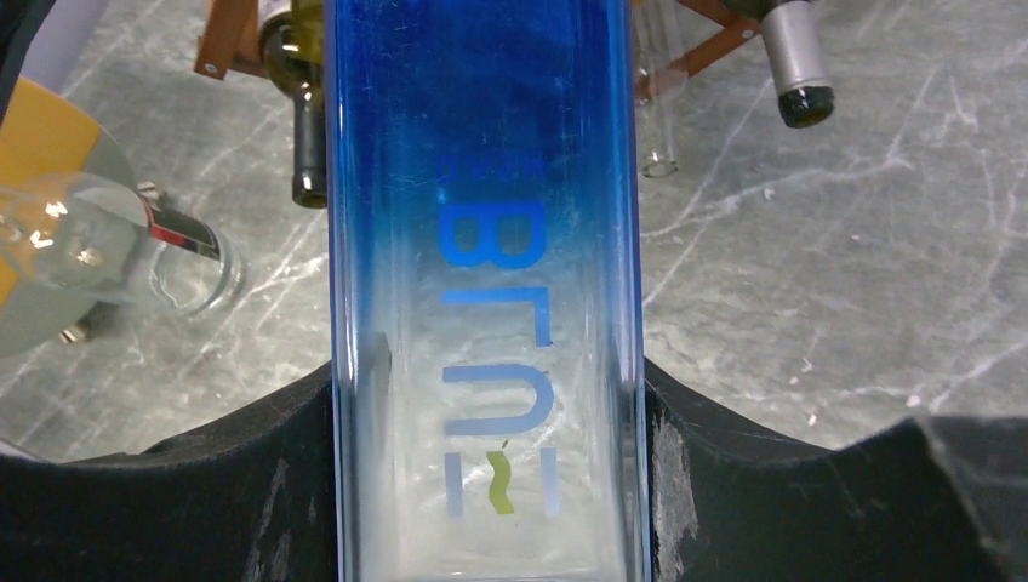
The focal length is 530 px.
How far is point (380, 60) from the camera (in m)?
0.10
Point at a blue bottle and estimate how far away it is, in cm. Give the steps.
Pixel: (486, 314)
Edge pixels: (333, 294), (639, 287)
Size in the image = sqrt((639 - 333)^2 + (294 - 287)^2) = 306 px
Real size: about 5.8 cm
Distance = focal length * real size / size in the image = 530 * 5.8 / 306 = 10.0 cm
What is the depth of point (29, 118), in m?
0.40
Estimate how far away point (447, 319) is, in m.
0.10
